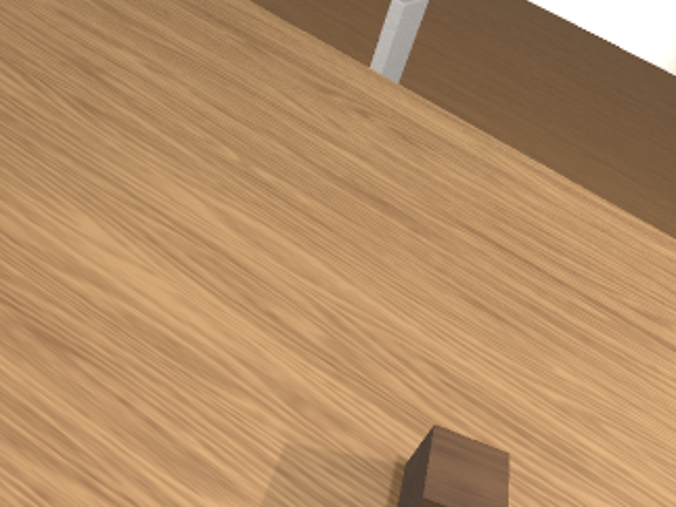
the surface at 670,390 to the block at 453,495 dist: 0.218 meters.
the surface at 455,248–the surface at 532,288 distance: 0.060 meters.
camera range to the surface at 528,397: 0.304 meters.
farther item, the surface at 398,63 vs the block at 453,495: The surface at 398,63.
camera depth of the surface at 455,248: 0.393 meters.
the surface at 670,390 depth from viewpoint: 0.342 meters.
